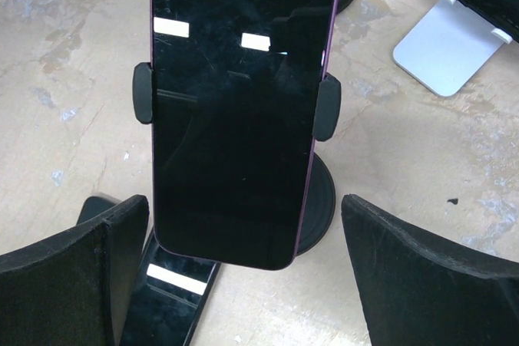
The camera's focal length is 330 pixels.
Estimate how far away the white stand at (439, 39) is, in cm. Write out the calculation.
True size ≈ 6.5 cm
Edges: (418, 22), (477, 69)
Size in the image = √((477 - 418)² + (69 - 22)²) = 75 px
Distance from the camera = focal length · true size / size in the image = 330 · 6.5 / 75 = 28.6 cm
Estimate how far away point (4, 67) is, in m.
0.387
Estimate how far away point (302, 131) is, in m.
0.135
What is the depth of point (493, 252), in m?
0.277
